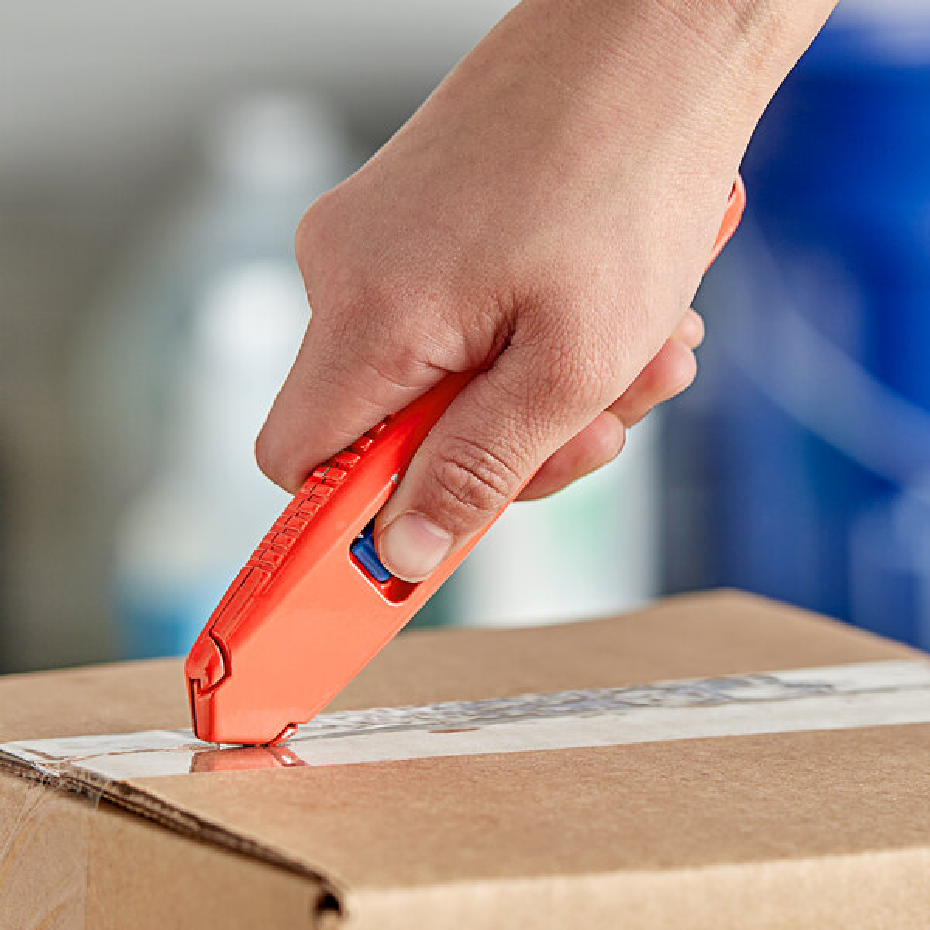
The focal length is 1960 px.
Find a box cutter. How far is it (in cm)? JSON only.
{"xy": [321, 586], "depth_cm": 37.8}
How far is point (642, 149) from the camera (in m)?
0.373
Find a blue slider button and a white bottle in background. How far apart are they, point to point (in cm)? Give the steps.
Blue slider button: pixel (369, 554), depth: about 38.4 cm
White bottle in background: pixel (205, 366), depth: about 102.2 cm
Gap in the image plane: about 13.6 cm
Depth gap = 102.2 - 38.4 = 63.8 cm
Total distance = sqrt(gap in the image plane^2 + depth gap^2) = sqrt(13.6^2 + 63.8^2) = 65.2 cm
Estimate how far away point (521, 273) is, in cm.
36.8
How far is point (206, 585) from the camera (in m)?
1.010
